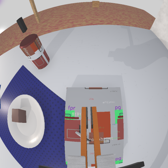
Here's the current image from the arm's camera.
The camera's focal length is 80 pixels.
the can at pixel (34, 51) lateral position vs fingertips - 156 millimeters left
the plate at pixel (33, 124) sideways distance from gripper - 173 millimeters left
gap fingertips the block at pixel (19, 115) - 221 millimeters
